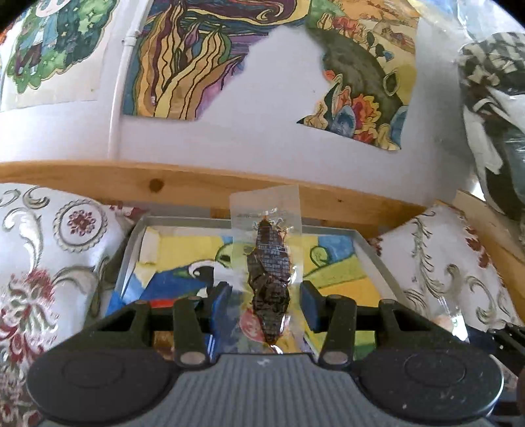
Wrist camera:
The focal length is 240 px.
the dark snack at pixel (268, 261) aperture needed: 0.024 metres
